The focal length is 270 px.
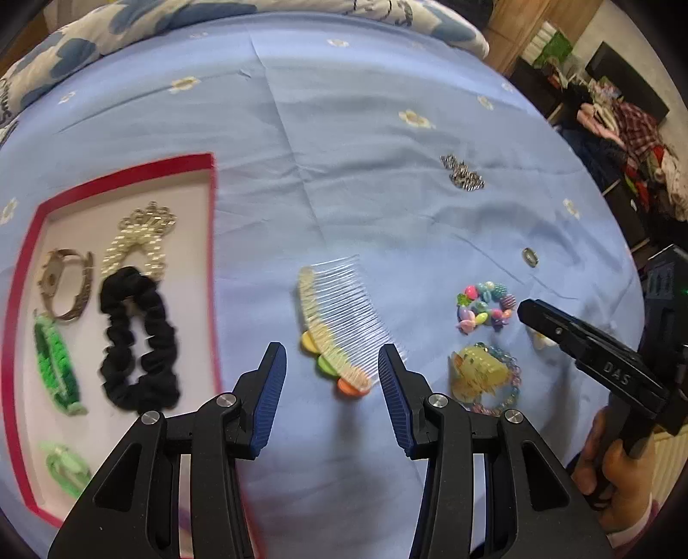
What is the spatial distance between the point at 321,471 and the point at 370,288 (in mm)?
126

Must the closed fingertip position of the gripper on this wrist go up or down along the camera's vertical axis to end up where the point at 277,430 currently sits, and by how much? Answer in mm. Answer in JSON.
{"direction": "down", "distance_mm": 51}

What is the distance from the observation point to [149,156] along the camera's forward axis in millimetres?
199

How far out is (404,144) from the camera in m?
0.267

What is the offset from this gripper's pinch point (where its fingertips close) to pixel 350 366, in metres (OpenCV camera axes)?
(0.011, 0.015, 0.023)

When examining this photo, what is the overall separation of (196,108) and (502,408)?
17.03 inches

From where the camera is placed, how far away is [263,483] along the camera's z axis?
0.119 m

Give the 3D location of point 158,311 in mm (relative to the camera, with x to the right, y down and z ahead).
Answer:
(-98, 16, 127)

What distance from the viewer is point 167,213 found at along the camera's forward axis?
0.176 metres

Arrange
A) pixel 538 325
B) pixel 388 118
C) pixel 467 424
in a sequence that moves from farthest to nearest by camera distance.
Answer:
pixel 388 118
pixel 538 325
pixel 467 424

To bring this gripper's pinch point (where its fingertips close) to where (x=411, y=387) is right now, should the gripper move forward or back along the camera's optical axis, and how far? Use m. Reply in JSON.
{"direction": "back", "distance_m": 0.045}

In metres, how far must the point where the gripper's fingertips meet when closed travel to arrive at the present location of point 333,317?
0.043

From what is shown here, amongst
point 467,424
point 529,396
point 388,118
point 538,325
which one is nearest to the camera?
point 467,424

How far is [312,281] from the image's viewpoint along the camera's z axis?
170 mm

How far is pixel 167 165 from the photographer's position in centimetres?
17.6

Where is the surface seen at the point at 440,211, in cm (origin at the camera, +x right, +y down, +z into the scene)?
(10.3, -6.8, 23.3)

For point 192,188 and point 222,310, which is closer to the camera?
point 222,310

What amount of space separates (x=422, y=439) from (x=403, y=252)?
0.159 meters

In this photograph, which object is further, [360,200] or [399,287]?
[360,200]

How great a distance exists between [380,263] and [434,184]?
4.99 inches

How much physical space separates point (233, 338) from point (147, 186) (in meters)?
0.160

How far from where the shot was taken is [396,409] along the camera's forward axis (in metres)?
0.086

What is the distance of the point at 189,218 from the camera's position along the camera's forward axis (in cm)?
18.1

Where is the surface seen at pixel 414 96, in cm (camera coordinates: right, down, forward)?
(13.1, -29.5, 33.1)

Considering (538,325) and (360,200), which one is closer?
(538,325)

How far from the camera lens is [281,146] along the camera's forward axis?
22.7cm

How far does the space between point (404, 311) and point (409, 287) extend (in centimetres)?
2.0
